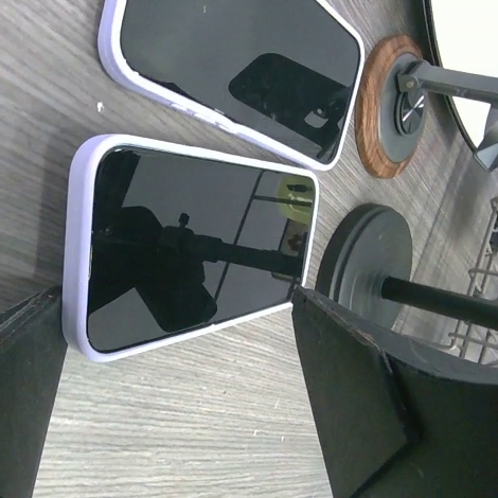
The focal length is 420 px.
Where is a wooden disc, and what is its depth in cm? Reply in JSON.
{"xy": [395, 47], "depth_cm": 26.0}
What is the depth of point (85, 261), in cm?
13.2
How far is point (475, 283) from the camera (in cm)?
36.2
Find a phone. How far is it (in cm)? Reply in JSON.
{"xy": [188, 238], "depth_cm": 16.2}
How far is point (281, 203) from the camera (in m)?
0.199
